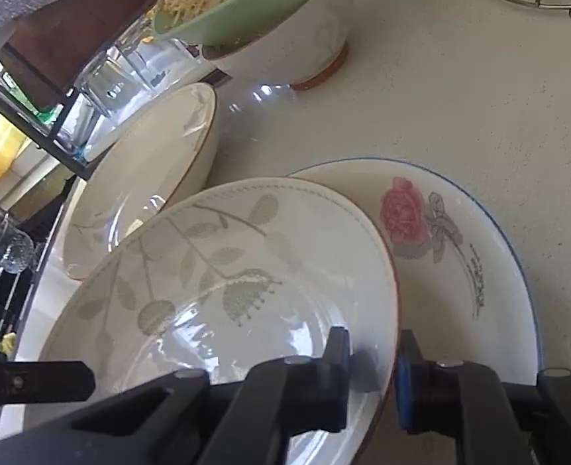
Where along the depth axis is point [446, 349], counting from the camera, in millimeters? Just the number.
159

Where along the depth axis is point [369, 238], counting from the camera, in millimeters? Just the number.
144

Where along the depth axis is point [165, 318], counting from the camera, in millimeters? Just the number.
208

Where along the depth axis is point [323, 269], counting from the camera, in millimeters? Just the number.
167

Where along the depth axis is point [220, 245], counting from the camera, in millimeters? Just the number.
200

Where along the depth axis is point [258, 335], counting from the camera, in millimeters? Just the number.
183

